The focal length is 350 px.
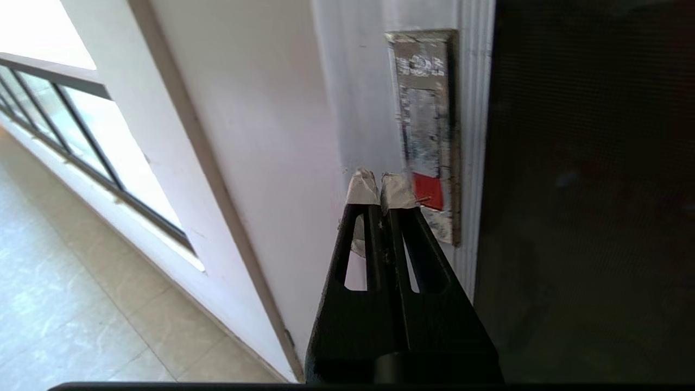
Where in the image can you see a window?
[65,120]

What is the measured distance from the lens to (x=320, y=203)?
0.585 metres
